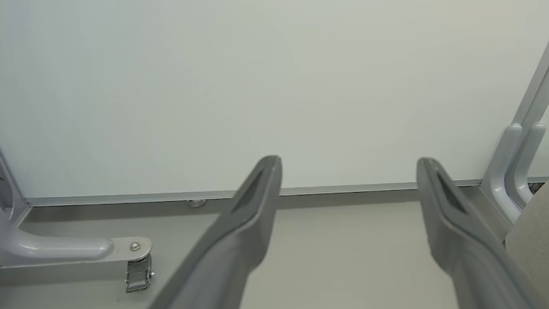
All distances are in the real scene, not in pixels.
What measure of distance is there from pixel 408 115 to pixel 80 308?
0.657 m

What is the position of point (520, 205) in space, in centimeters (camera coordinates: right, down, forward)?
(57.0, 11.7, 69.9)

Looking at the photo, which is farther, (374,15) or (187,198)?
(187,198)

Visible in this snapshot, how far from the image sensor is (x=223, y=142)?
68.5 centimetres

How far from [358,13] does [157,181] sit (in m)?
0.498

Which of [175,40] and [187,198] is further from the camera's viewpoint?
[187,198]

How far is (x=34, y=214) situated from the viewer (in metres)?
0.734

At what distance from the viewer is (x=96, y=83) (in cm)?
61.4

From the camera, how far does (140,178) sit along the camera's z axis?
2.381 ft

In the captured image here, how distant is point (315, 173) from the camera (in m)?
0.734

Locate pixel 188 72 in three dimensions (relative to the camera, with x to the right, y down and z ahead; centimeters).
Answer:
(-13.8, -13.5, 60.6)

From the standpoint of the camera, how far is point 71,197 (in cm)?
74.4

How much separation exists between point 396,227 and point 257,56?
44.8cm

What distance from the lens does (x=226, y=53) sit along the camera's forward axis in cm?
58.9

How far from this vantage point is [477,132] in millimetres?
687

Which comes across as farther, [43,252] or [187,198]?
[187,198]

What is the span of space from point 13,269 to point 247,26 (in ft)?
1.821

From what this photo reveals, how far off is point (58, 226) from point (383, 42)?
0.690 metres

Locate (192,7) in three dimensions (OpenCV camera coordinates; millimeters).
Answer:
(-119, -219, 550)

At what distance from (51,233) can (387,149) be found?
665 mm

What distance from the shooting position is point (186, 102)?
2.089 feet
